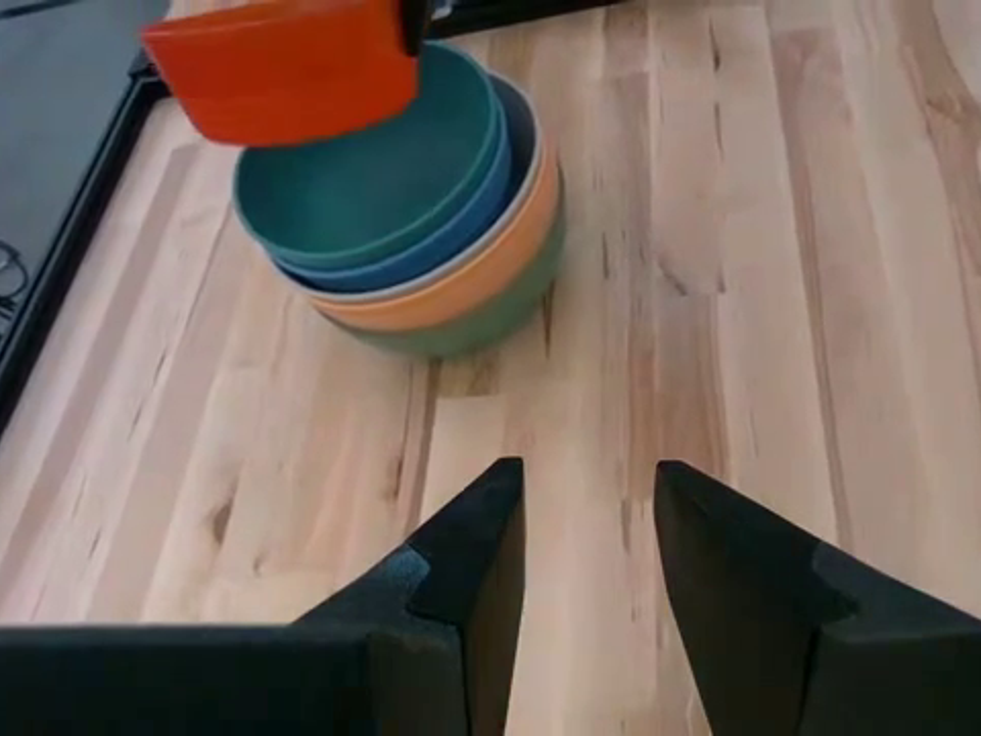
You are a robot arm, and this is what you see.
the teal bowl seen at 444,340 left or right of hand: left
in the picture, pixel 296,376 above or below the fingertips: above
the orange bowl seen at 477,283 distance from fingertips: 240 mm
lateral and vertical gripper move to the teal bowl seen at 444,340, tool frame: left: 62 mm / down: 54 mm
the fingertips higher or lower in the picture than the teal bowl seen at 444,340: lower
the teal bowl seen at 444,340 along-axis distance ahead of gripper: 261 mm
